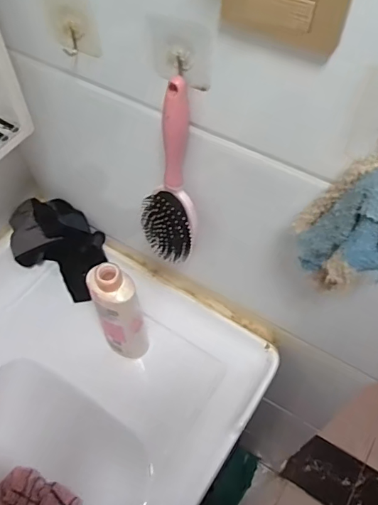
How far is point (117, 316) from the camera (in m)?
0.580
